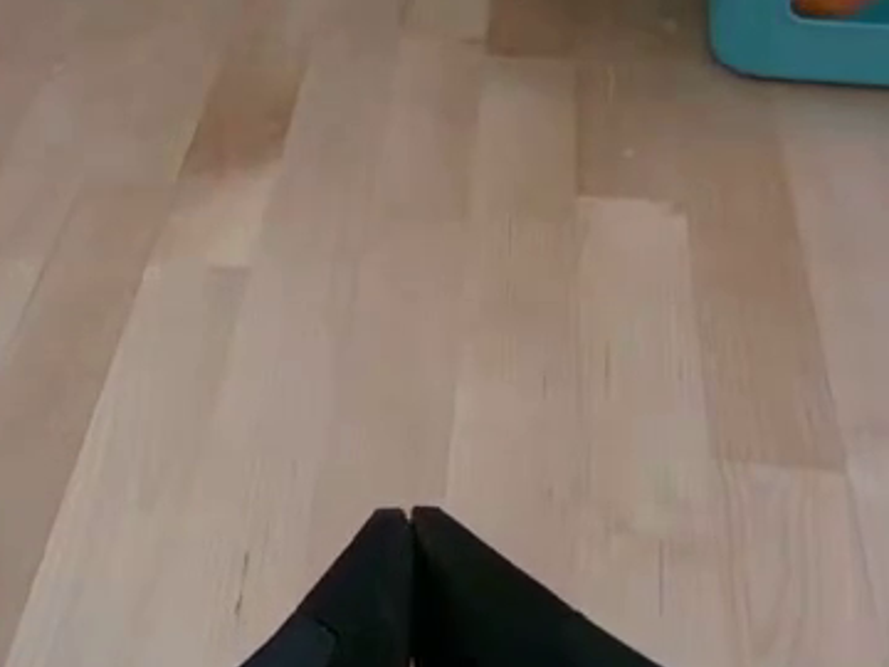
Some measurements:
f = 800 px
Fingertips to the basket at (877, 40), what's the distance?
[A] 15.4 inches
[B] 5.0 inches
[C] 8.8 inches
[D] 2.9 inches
A
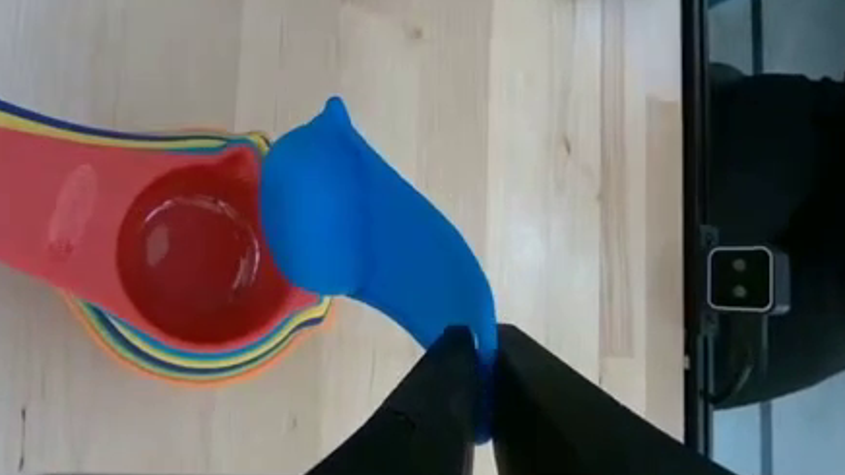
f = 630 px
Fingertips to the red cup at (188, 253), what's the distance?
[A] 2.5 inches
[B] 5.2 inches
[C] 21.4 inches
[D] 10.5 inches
B
